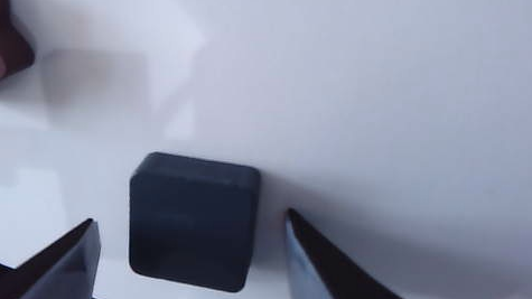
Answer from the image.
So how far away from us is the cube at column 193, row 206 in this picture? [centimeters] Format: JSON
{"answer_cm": 12.4}
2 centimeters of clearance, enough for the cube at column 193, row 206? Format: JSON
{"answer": false}
